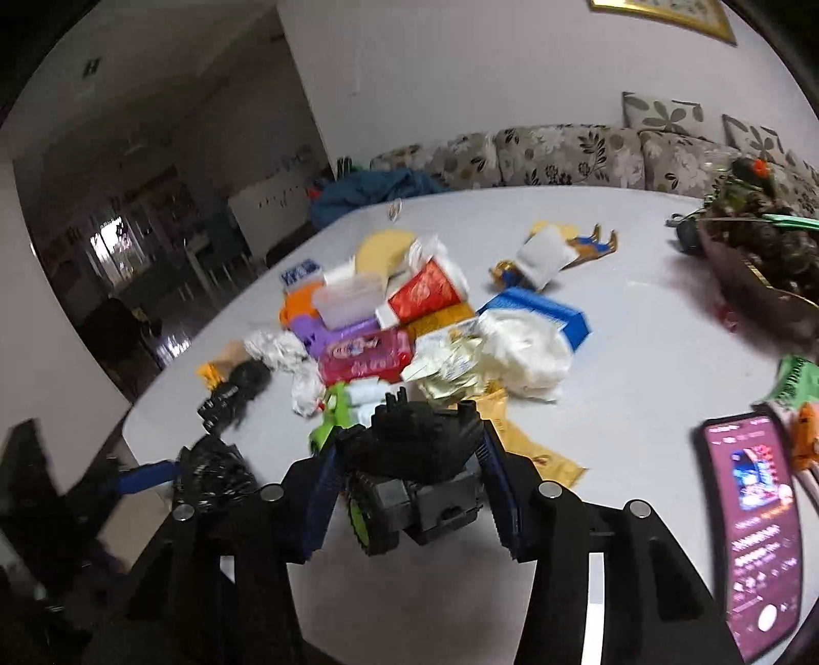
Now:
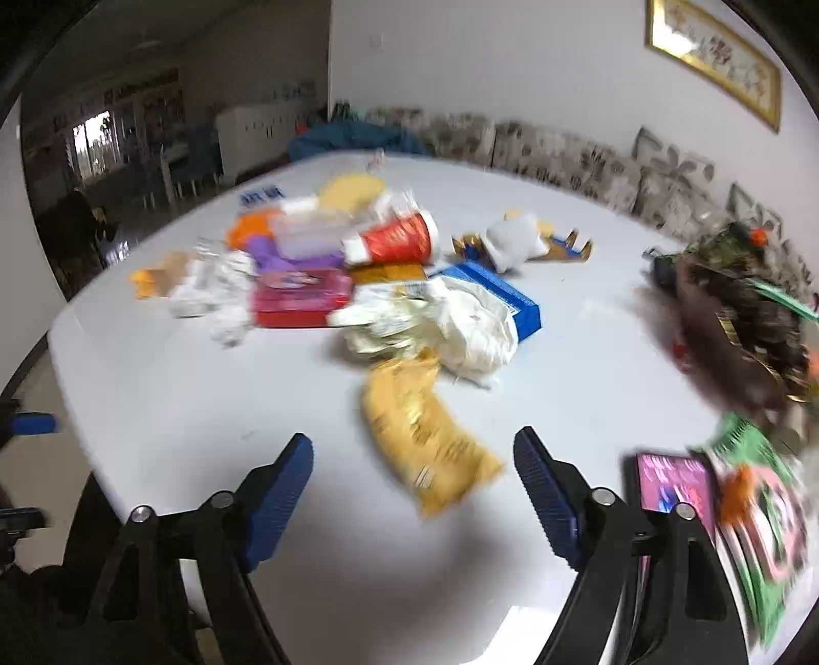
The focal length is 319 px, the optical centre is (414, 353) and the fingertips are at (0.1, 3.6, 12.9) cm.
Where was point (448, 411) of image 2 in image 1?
[524, 432]
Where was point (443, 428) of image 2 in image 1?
[524, 449]
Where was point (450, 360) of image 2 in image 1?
[515, 386]
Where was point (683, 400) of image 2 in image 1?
[736, 358]
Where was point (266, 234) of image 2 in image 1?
[309, 310]
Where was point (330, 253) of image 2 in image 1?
[368, 317]
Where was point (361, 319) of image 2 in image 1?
[430, 369]
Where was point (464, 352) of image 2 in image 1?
[526, 376]
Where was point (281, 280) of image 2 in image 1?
[345, 349]
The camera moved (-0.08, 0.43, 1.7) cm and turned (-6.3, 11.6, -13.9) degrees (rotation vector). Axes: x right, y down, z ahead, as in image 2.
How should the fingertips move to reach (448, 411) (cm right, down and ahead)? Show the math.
Same point in image 1: (524, 432)
Lens distortion: too large to triangulate
Depth ≈ 15.7 cm
Right of the camera = (x - centre x) × depth / focal length = (448 - 414) × 15.7 / 319 = 1.7 cm
Down from the camera = (y - centre y) × depth / focal length = (411 - 353) × 15.7 / 319 = 2.9 cm
From the fingertips = (right, down, depth) - fingertips = (1.7, 2.9, 15.7) - (0.1, 3.6, 12.9) = (1.6, -0.7, 2.8) cm
Between the fingers? no
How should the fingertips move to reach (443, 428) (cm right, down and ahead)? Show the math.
Same point in image 1: (524, 449)
Lens distortion: too large to triangulate
Depth ≈ 13.8 cm
Right of the camera = (x - centre x) × depth / focal length = (443 - 414) × 13.8 / 319 = 1.3 cm
Down from the camera = (y - centre y) × depth / focal length = (428 - 353) × 13.8 / 319 = 3.2 cm
From the fingertips = (right, down, depth) - fingertips = (1.3, 3.2, 13.8) - (0.1, 3.6, 12.9) = (1.2, -0.4, 0.9) cm
Between the fingers? maybe
